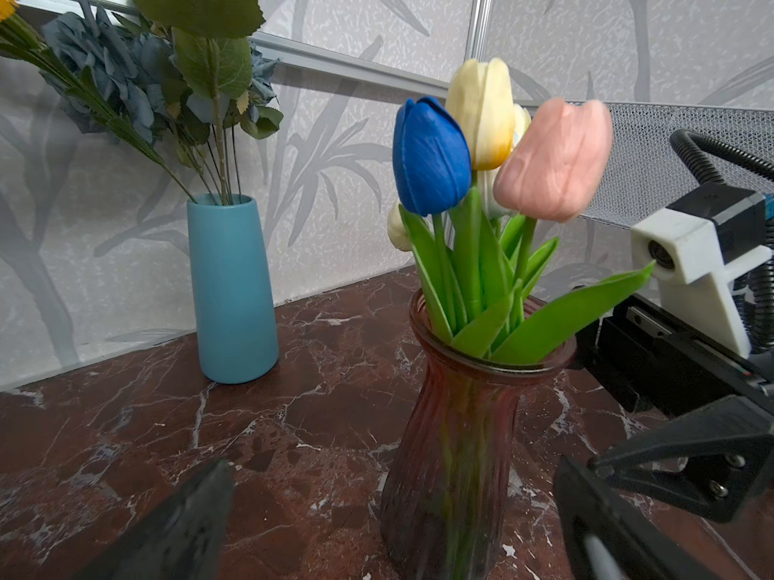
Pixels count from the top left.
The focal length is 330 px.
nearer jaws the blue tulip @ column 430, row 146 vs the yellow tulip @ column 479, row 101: The blue tulip
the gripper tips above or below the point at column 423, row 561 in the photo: Above
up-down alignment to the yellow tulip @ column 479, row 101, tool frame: Up: 9 cm
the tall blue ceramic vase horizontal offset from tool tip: Left: 18 cm
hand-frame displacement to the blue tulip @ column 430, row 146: Right: 2 cm; up: 8 cm; forward: 7 cm
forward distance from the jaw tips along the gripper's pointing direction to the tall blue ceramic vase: 27 cm
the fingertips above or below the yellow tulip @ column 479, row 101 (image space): Below
